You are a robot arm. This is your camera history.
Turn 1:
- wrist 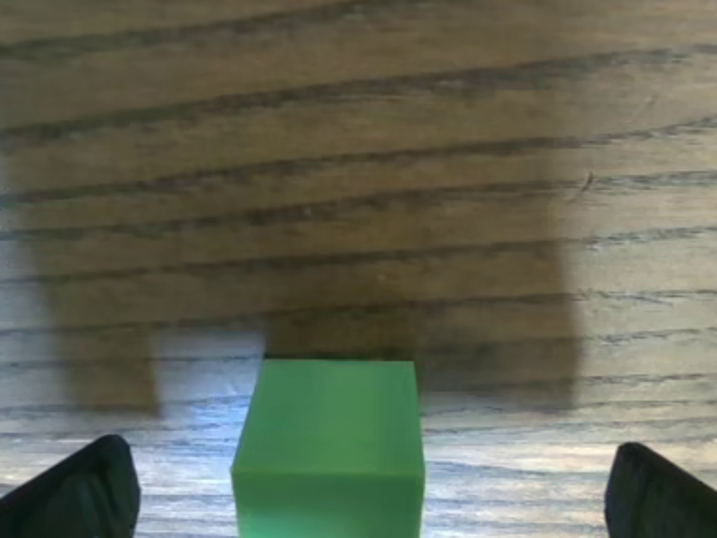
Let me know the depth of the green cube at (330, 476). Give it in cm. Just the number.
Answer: 8.1
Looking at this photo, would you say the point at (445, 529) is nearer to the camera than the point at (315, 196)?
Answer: No
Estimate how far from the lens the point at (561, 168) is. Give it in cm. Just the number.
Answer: 9.2
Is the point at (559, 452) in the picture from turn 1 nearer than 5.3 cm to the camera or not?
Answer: No
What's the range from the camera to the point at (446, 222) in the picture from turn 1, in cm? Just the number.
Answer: 9.6
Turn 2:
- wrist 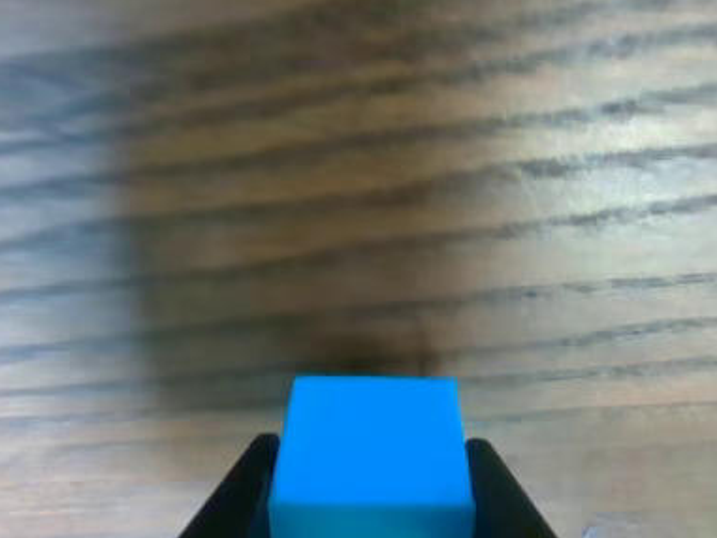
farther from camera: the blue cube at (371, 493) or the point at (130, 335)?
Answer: point at (130, 335)
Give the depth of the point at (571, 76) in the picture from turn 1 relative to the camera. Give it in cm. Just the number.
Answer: 8.7
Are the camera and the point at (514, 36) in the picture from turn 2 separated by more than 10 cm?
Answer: No
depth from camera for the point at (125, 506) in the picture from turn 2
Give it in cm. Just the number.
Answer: 11.9
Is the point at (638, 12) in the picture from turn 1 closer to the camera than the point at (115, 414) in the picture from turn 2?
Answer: Yes
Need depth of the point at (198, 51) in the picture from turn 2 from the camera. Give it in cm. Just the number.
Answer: 7.9
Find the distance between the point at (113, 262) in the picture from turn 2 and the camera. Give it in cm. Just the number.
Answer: 9.4
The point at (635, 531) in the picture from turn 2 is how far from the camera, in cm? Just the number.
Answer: 11.7
